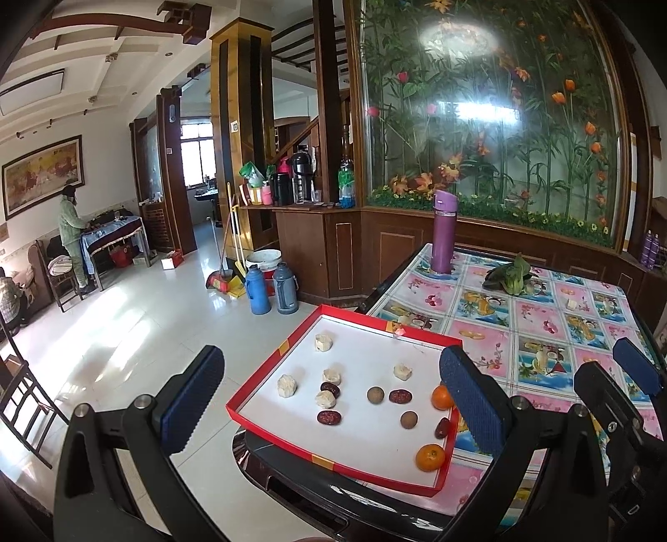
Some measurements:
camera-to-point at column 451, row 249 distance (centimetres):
64.4
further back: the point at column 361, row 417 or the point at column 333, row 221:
point at column 333, row 221
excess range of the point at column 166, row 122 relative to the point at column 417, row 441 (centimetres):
224.4
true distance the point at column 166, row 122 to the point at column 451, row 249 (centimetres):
373.6
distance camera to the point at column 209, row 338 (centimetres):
161.4
